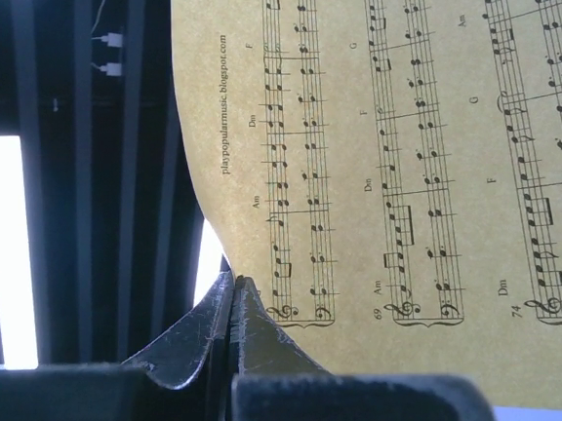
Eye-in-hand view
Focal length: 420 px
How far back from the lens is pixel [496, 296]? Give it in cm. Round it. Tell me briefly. Somewhere near 16 centimetres.
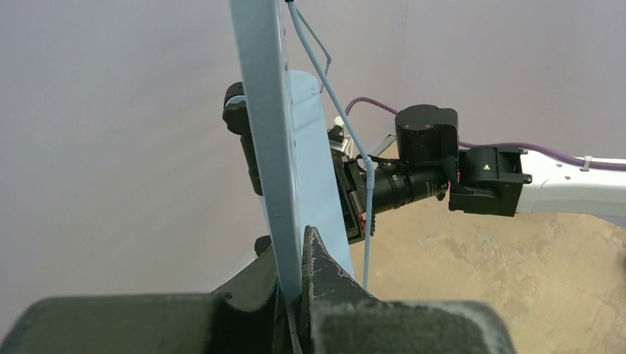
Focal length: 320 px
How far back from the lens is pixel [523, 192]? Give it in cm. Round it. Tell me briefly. Somewhere near 35 centimetres.
